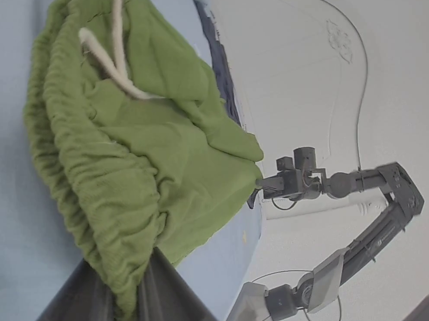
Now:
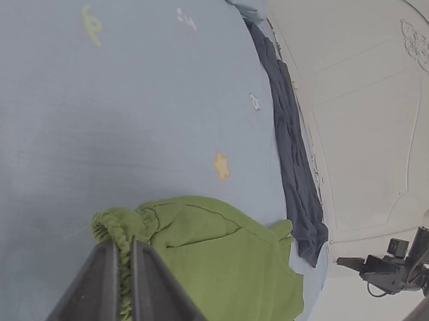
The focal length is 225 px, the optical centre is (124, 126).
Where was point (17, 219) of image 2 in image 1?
out of view
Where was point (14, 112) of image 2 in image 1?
out of view
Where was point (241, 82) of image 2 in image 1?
[187, 31]
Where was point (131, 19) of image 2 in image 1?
out of view
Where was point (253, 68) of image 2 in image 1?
[196, 30]
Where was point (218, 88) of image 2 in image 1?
[171, 21]
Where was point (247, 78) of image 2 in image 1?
[192, 33]
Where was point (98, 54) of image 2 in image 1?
out of view
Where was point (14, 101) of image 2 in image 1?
out of view
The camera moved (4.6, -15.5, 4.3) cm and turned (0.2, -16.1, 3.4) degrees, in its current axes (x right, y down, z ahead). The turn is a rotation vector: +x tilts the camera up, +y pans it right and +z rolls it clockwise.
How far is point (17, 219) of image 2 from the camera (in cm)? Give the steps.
Same point in image 1: out of view, so can't triangulate
Estimated depth ≈ 12.2 cm
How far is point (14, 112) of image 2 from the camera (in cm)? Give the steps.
Same point in image 1: out of view, so can't triangulate
Estimated depth ≈ 14.1 cm
